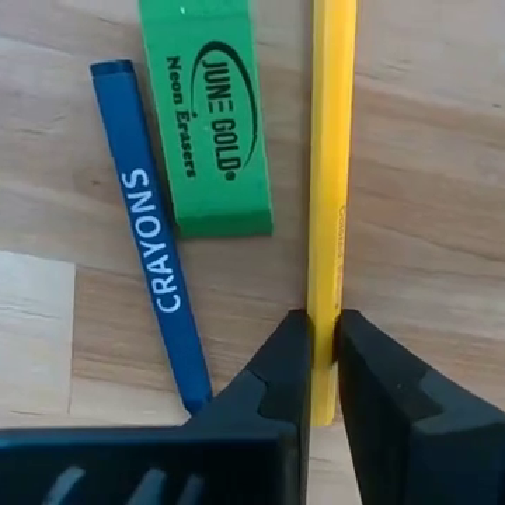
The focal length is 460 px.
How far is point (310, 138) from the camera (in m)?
0.092
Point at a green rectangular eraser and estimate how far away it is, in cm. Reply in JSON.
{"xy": [213, 118], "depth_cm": 8.3}
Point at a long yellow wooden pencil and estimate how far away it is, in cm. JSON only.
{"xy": [331, 169], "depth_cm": 9.1}
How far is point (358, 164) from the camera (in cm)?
9.6
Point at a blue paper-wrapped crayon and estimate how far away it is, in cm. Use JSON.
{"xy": [153, 282], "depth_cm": 9.6}
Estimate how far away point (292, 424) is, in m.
0.059
